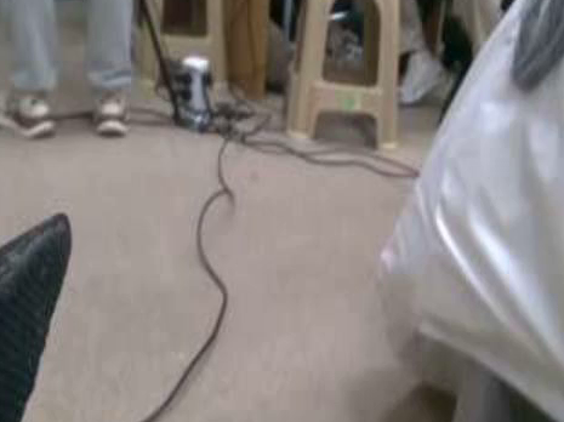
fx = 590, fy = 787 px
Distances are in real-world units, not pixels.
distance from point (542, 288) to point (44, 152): 1.295 m
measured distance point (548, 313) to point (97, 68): 1.406 m
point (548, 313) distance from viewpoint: 0.503 m
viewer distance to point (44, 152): 1.496 m
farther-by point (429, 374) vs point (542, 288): 0.347 m
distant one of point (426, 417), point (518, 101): point (426, 417)
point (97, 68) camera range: 1.647 m
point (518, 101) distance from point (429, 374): 0.401 m
